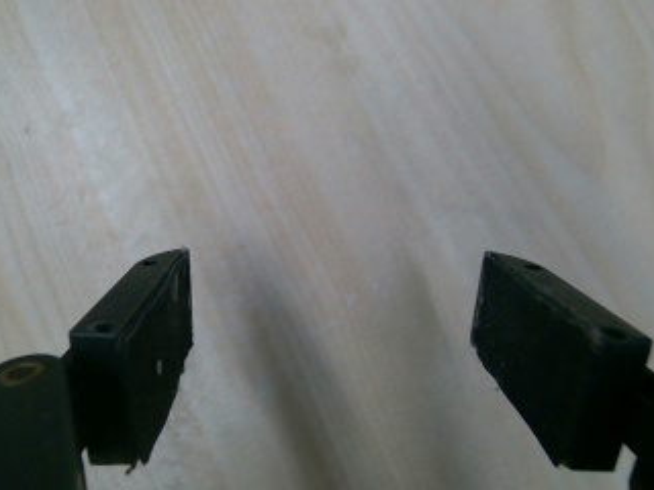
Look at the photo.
The estimated depth of pixel x=90, y=125 from the camera is 125 millimetres.
The estimated depth of pixel x=64, y=90 from the camera is 125 millimetres.
The estimated depth of pixel x=101, y=356 from the camera is 62 millimetres.
The estimated depth of pixel x=187, y=148 from the camera is 126 millimetres.
